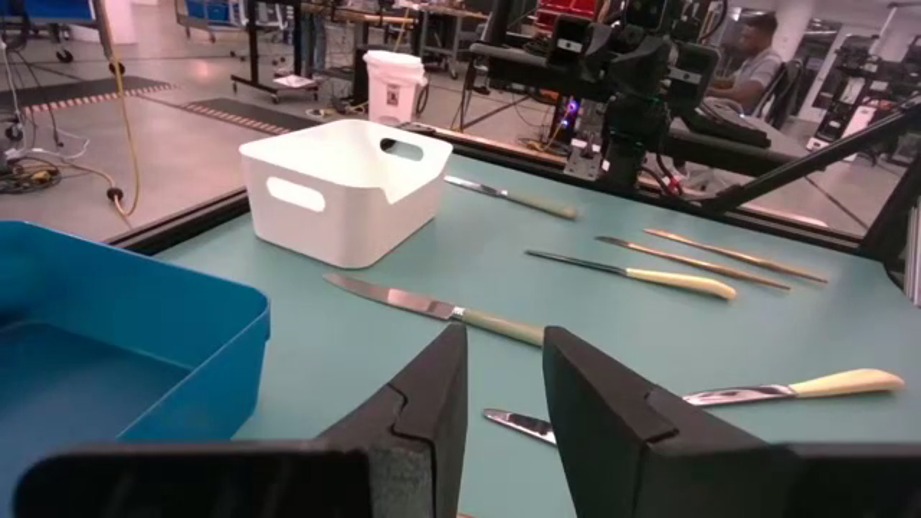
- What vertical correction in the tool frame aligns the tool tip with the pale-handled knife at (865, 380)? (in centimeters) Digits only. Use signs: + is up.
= -15.6
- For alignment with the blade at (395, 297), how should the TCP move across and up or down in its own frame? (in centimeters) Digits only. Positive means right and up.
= -6.7, -9.7
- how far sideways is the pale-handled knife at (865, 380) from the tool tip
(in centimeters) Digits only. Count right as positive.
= +30.6
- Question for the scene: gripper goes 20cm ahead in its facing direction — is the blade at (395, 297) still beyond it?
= Yes.
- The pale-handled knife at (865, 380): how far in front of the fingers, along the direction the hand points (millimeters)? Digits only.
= 216
